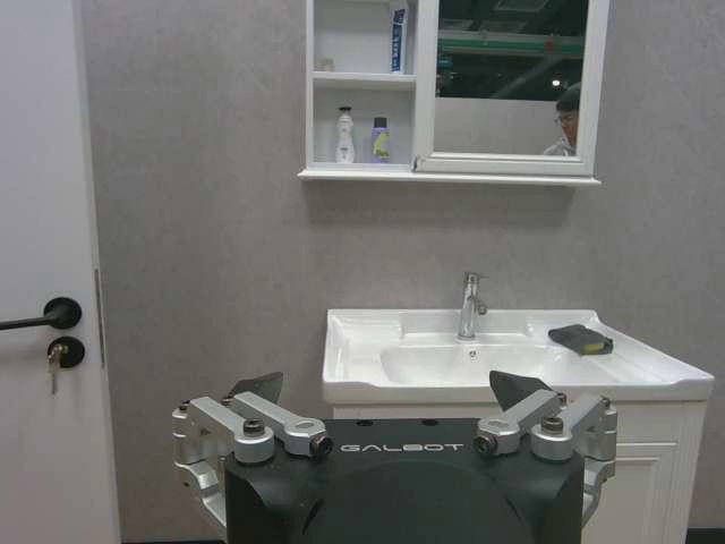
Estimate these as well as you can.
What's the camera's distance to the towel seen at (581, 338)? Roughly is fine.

About 111 cm.

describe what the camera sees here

A robot gripper labelled GALBOT faces a bathroom setup with a white sink vanity, a chrome faucet, a mirrored wall cabinet holding toiletries, and a white door with keys in the lock.

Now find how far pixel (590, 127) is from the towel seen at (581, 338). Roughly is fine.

About 52 cm.

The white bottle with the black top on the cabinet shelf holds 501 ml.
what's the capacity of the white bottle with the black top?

501 ml

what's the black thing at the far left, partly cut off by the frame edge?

a door handle

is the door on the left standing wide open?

No, the door looks closed.

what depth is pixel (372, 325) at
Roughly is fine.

About 119 cm.

